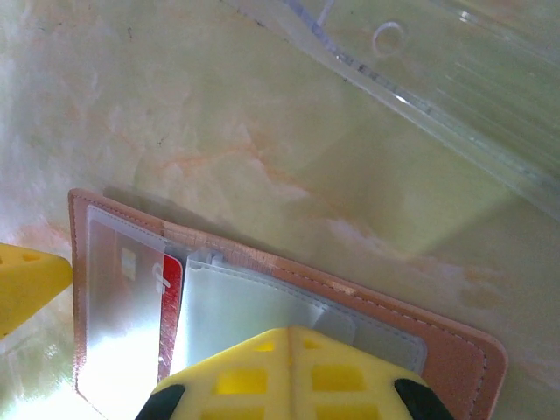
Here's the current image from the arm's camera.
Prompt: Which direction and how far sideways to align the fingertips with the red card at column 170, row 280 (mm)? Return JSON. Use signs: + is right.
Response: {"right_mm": -40}

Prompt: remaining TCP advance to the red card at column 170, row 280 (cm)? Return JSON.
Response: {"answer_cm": 3}

